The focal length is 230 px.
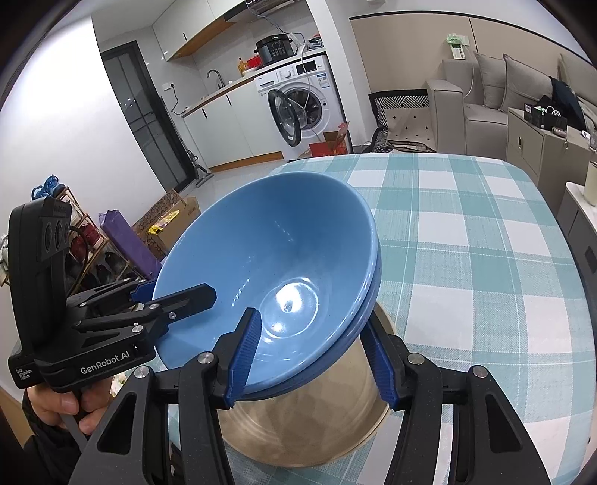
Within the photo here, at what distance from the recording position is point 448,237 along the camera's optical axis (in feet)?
0.929

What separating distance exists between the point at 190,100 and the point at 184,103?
9.8cm

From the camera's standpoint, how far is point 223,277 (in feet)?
0.651

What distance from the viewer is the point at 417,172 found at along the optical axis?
419 millimetres

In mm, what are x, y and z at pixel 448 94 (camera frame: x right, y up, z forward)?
(758, 892, 833)

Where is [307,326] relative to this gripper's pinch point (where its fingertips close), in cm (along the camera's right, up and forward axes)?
(-0.3, -1.6, 4.3)

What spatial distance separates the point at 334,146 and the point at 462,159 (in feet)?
3.734

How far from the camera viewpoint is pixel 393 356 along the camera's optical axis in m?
0.078

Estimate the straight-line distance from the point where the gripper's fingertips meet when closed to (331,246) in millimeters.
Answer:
66

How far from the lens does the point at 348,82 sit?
122.1 cm

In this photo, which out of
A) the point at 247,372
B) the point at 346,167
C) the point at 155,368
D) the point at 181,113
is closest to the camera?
the point at 247,372

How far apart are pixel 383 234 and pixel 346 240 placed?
190 millimetres

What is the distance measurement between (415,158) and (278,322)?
489 mm

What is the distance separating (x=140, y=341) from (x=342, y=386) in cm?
16.5

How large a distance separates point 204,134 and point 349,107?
1.667 meters

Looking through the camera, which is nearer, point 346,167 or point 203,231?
point 203,231

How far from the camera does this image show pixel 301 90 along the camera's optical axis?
134.6 cm

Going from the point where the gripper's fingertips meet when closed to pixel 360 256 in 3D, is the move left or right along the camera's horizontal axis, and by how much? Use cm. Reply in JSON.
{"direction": "right", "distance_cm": 2.9}

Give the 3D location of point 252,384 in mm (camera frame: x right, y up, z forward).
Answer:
(-25, -56, 88)

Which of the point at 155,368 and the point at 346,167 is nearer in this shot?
the point at 155,368

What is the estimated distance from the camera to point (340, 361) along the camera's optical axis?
7.77 inches

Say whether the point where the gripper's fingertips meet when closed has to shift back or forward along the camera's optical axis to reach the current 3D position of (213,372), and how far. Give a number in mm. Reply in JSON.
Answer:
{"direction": "back", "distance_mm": 58}

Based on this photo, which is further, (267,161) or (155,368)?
(267,161)

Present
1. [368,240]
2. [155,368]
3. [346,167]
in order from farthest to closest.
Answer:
[346,167], [155,368], [368,240]

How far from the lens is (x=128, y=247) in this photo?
1.060 meters

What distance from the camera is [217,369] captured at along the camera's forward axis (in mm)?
73

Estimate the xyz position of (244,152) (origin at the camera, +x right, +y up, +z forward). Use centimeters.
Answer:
(-68.2, 110.2, 213.4)
